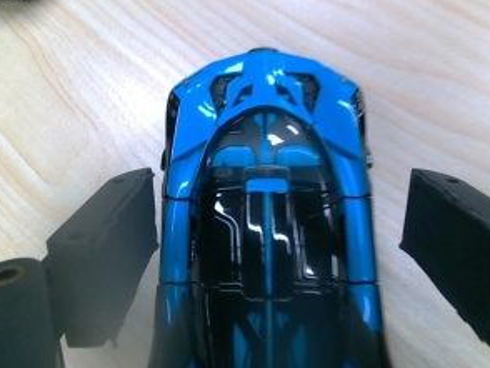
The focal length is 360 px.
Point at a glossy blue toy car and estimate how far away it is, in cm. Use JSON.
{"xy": [269, 300], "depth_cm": 7.9}
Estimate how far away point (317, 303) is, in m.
0.08
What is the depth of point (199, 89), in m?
0.11
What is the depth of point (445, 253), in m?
0.08
